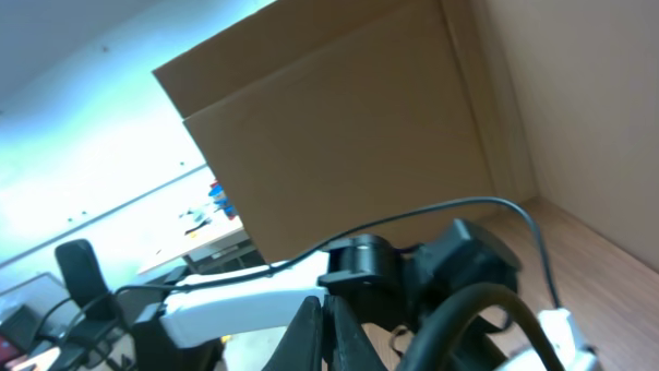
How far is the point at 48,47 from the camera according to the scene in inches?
83.36

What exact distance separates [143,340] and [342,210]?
2.256 ft

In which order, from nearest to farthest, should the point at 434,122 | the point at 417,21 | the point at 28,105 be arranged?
1. the point at 417,21
2. the point at 434,122
3. the point at 28,105

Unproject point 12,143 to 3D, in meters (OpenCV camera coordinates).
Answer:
(-2.115, -0.281, 2.321)

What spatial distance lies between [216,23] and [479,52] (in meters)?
1.783

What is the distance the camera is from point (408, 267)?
0.354m

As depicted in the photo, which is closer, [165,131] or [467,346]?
[467,346]

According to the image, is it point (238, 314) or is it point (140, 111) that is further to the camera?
point (140, 111)

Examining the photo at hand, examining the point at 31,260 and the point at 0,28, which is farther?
the point at 31,260

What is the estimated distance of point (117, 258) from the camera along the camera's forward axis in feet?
8.840

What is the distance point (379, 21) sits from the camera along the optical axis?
810mm

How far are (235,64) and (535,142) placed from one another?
0.767 meters

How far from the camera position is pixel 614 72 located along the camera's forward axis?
549 millimetres

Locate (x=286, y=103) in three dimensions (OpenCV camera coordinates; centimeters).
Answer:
(-10.7, -20.5, 87.7)

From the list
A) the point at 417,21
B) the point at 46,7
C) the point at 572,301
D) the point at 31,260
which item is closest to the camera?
the point at 572,301

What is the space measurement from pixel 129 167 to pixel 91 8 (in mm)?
997

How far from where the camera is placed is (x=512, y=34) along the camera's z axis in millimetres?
768

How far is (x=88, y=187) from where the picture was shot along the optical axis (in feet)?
8.084

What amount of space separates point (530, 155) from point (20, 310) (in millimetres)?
3540

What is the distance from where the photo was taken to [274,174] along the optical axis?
94.7cm

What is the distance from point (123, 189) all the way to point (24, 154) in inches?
26.10

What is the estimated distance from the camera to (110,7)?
2.058 meters

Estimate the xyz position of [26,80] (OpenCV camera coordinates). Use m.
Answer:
(-1.901, -0.662, 2.182)
